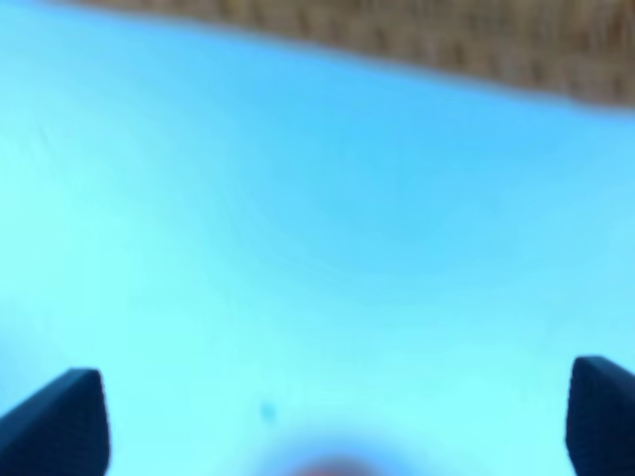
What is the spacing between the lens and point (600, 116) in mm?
268

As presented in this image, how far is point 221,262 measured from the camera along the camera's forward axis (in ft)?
0.894

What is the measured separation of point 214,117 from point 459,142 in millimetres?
110

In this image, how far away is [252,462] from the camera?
27.5 centimetres

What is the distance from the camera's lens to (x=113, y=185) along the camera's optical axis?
26.9 cm

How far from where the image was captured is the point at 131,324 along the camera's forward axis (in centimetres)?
27.3

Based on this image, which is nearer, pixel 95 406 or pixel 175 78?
pixel 95 406

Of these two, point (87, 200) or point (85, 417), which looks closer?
point (85, 417)

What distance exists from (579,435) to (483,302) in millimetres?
159

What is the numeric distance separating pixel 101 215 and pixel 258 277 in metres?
0.075

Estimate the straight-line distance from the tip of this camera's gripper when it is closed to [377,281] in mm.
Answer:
153

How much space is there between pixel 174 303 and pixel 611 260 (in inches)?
7.78

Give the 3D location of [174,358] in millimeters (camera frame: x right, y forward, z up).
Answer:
(-65, 274, -53)

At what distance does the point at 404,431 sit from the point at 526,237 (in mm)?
104

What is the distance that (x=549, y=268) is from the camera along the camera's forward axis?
27.0 cm

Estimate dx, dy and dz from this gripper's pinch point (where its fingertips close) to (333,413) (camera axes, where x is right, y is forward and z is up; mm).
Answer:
(4, 154, -48)

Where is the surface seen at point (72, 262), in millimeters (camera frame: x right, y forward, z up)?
(-109, 271, -9)

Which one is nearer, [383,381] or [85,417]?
[85,417]

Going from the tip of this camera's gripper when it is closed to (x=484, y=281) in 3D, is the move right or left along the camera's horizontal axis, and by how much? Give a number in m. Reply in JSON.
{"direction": "right", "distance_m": 0.071}

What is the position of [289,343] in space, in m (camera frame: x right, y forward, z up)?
(-0.012, 0.273, -0.047)

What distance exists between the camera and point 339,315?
0.892ft

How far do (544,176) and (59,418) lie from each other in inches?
9.01

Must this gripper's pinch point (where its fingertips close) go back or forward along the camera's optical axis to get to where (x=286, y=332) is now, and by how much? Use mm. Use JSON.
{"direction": "forward", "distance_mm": 153}

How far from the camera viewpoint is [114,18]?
265 mm

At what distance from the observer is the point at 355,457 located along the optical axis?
0.274m
